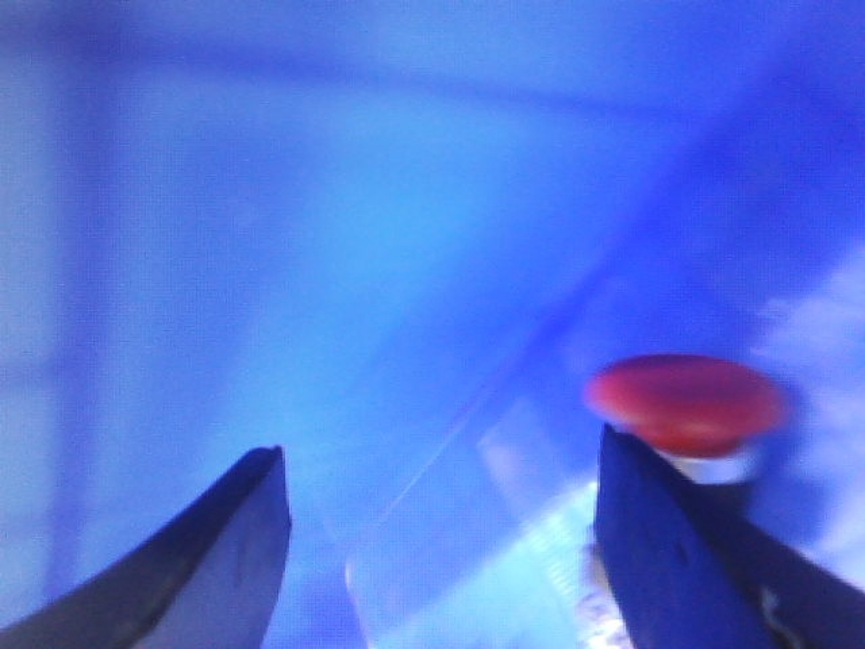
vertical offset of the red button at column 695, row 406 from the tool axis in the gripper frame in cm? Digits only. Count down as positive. -0.5
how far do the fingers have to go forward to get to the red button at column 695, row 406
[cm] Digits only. 2.2
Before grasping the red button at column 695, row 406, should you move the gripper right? Yep.
